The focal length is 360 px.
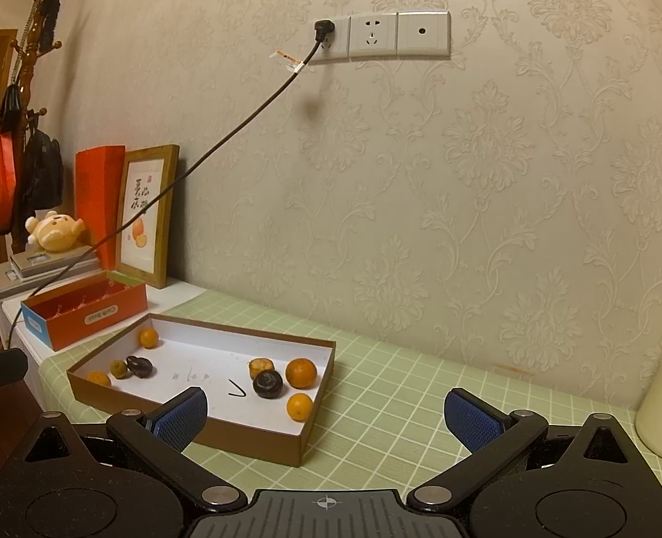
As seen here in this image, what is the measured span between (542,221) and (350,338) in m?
0.374

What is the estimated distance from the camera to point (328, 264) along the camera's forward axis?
67.6 cm

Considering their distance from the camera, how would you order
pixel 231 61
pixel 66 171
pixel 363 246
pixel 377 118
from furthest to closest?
pixel 66 171, pixel 231 61, pixel 363 246, pixel 377 118

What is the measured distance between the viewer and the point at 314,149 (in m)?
0.640

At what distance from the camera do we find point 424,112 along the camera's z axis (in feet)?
1.737

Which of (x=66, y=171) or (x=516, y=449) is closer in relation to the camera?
(x=516, y=449)

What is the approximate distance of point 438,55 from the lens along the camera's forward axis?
1.615ft

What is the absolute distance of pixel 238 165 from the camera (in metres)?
0.734

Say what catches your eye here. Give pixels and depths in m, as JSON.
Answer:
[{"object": "green grid mat", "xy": [400, 404], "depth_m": 0.453}, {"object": "shallow brown cardboard tray", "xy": [315, 407], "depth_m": 0.393}]

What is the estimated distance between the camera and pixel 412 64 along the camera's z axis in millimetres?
517

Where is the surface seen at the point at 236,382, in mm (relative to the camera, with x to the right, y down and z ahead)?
(-133, 157, 478)

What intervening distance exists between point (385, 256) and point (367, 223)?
0.064m

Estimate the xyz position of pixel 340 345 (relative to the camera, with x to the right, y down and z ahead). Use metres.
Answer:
(0.016, 0.128, 0.599)

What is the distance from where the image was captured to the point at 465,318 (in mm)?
566

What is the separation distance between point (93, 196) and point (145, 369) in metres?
0.729

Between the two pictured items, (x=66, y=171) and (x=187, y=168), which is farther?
(x=66, y=171)

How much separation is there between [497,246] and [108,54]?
1.349 meters

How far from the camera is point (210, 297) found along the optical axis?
753 millimetres
